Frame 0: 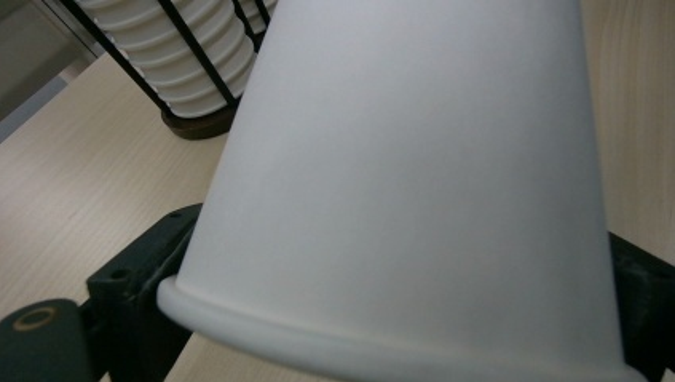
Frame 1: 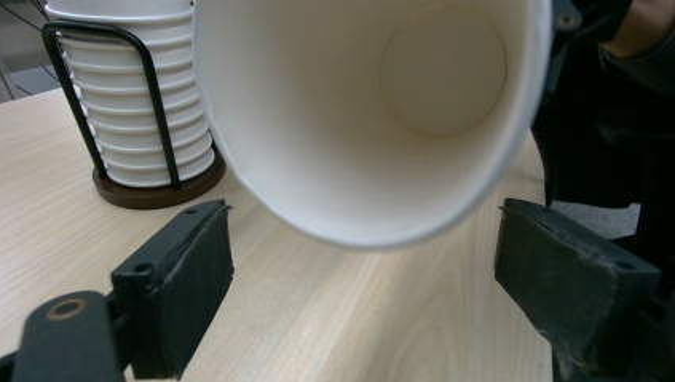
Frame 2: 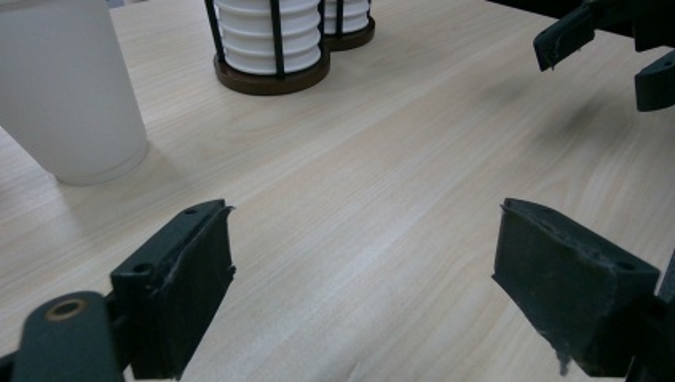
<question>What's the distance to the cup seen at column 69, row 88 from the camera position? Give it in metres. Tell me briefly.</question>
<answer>Close to 0.170 meters.</answer>
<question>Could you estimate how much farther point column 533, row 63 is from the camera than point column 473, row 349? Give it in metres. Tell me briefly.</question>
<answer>Estimated 0.201 meters.</answer>
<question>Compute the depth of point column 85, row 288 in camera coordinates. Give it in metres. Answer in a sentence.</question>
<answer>Point column 85, row 288 sits about 0.163 meters away.</answer>
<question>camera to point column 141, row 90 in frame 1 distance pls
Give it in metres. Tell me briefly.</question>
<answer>Estimated at 0.226 meters.</answer>
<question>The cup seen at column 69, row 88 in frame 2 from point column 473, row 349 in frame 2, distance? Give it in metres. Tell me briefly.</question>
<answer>Close to 0.227 meters.</answer>
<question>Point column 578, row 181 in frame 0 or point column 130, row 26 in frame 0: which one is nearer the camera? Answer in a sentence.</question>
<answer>It's point column 578, row 181 in frame 0.</answer>
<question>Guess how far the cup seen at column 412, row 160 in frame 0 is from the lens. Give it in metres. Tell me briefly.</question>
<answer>Close to 0.056 meters.</answer>
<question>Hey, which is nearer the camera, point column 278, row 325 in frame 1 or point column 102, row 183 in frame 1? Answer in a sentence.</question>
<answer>It looks like point column 278, row 325 in frame 1 is nearer.</answer>
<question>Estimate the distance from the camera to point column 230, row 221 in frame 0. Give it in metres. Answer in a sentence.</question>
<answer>I'd say 0.065 meters.</answer>
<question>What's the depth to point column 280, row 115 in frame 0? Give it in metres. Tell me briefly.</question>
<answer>About 0.066 meters.</answer>
